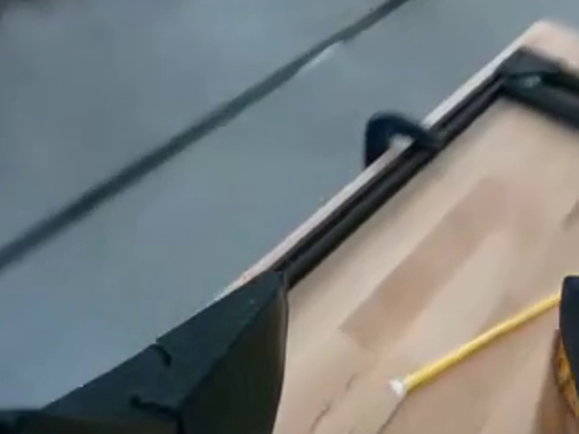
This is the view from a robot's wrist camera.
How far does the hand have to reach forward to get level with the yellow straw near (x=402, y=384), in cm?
26cm

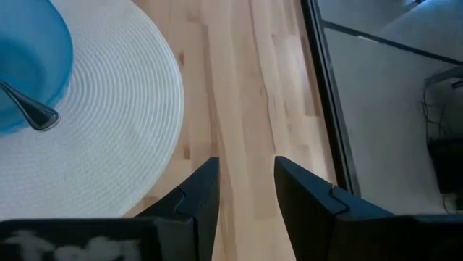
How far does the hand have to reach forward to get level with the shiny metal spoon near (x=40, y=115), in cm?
9cm

